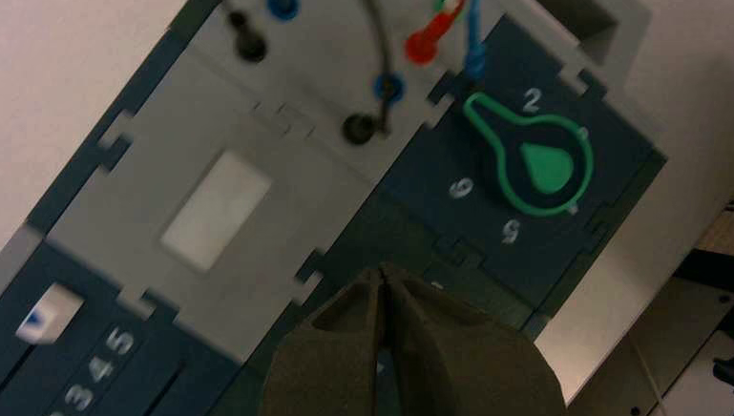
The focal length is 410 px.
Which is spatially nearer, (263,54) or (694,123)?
(263,54)

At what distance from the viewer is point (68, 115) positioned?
23.9 cm

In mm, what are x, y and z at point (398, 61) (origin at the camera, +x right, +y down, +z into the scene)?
(14, -64, 181)

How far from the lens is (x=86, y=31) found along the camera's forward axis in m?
0.236

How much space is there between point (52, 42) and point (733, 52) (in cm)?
45.1

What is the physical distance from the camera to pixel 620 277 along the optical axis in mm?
305

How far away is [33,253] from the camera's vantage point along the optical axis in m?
0.166

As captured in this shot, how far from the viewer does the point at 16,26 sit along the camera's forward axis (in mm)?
230

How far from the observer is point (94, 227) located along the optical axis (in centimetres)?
16.9

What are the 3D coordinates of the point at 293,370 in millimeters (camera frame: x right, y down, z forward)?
(-13, 29, 72)

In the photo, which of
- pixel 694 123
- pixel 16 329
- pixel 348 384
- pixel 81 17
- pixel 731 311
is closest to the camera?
pixel 348 384

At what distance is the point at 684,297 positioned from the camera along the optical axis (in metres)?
0.443

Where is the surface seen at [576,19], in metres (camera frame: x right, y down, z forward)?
(0.106, -0.095, 0.210)

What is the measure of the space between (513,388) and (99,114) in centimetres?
26.6

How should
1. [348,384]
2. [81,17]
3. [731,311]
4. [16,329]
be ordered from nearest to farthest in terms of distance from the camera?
1. [348,384]
2. [16,329]
3. [81,17]
4. [731,311]

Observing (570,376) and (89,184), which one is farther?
(570,376)

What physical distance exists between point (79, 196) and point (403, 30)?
155mm

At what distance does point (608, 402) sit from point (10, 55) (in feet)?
1.888

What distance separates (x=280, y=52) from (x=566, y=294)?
0.572 ft

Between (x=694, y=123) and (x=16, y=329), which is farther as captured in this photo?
(x=694, y=123)

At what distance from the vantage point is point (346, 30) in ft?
0.581

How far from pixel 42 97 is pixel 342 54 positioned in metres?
0.190

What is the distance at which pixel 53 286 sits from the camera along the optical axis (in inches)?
6.43
